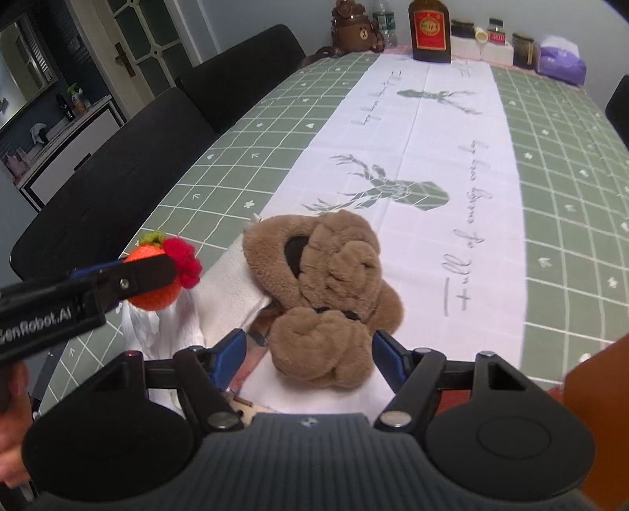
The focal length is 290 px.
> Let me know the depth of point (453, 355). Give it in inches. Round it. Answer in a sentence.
The distance from the camera to point (453, 355) is 8 in.
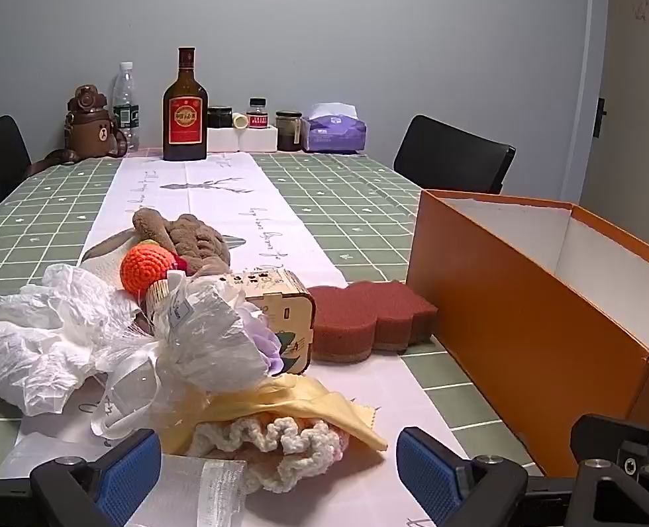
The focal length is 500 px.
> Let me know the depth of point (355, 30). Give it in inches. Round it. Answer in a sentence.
The distance from the camera to point (355, 30) is 47 in.
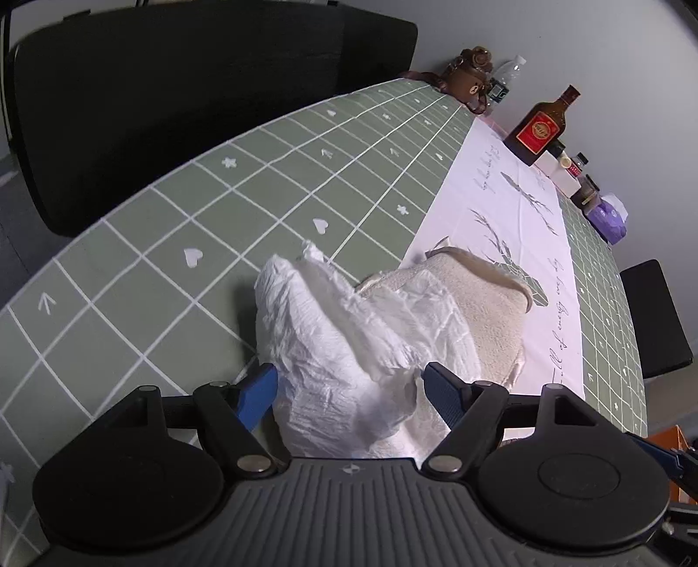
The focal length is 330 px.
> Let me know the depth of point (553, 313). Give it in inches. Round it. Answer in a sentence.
The distance from the camera to point (553, 313) is 14 in.
